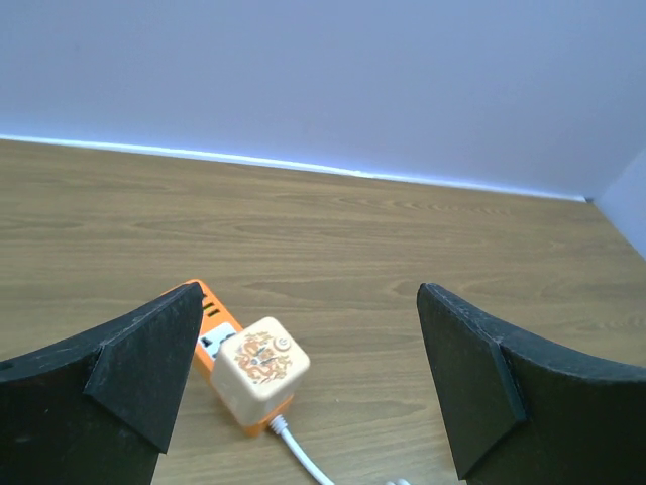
Query: Pixel (141,259) is how far from the camera (mm)? No need to be exact.
Result: 441 mm
Query: does pixel (77,225) sit closer to the lens than pixel (266,182) does
Answer yes or no.
Result: yes
Query: Who is nearer to the camera, pixel (83,447) or pixel (483,96)?
Result: pixel (83,447)
Query: checking depth order, pixel (282,220) or pixel (30,340) nearer the camera?
Result: pixel (30,340)
Query: distance from pixel (141,259) to pixel (83,447) (mm)? No need to be exact.
Result: 397 mm
